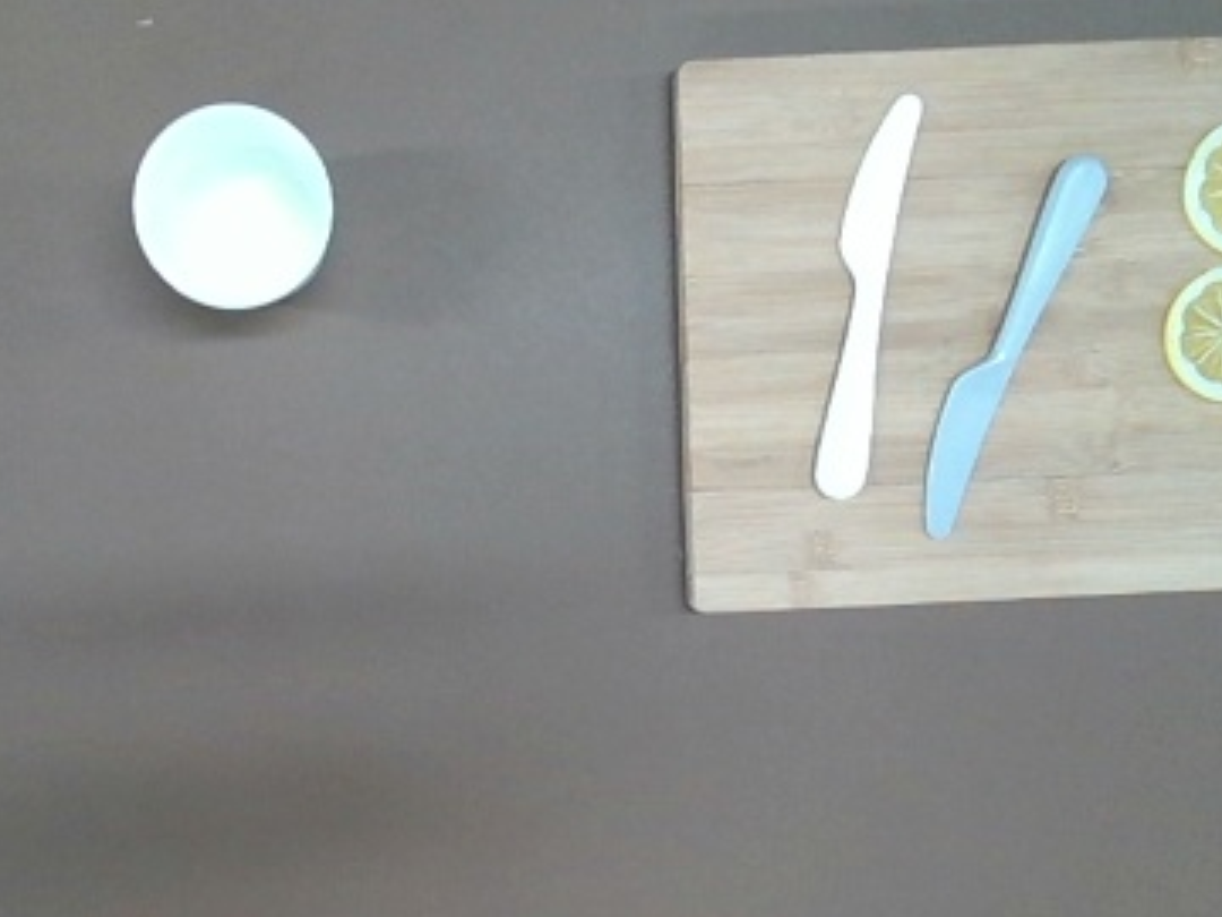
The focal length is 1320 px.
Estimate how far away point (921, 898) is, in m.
0.619
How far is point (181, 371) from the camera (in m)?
0.588
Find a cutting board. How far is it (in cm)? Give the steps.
Pixel: (1121, 483)
Endpoints: (1053, 44), (1075, 594)
Apparent span = √((1075 − 1053)² + (594 − 44)²) = 550 px
Physical span ≈ 23.8 cm
Distance = focal length × physical span / apparent span = 1320 × 23.8 / 550 = 57.1 cm
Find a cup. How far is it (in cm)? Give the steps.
Pixel: (232, 202)
Endpoints: (232, 103), (232, 307)
Apparent span = 307 − 103 = 204 px
Physical span ≈ 7.6 cm
Distance = focal length × physical span / apparent span = 1320 × 7.6 / 204 = 49.2 cm
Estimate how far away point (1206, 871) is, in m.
0.618
